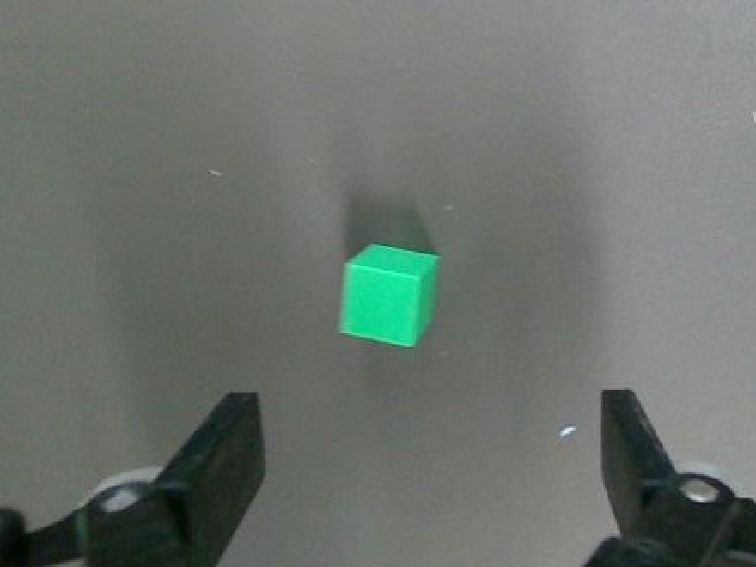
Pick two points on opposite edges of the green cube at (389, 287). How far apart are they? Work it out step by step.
Actual size ≈ 4.6 cm
Edge pixels: (380, 340), (396, 247)
Apparent size = sqrt((396 - 380)^2 + (340 - 247)^2) = 94 px
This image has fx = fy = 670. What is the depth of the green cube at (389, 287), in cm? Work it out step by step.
Distance = focal length * actual size / apparent size = 670 * 4.6 / 94 = 32.8 cm
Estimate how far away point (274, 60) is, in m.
0.33
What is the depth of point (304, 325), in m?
0.36
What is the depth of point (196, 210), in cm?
35.6
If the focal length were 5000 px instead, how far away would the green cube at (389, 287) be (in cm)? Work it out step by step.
Distance = focal length * actual size / apparent size = 5000 * 4.6 / 94 = 244.7 cm
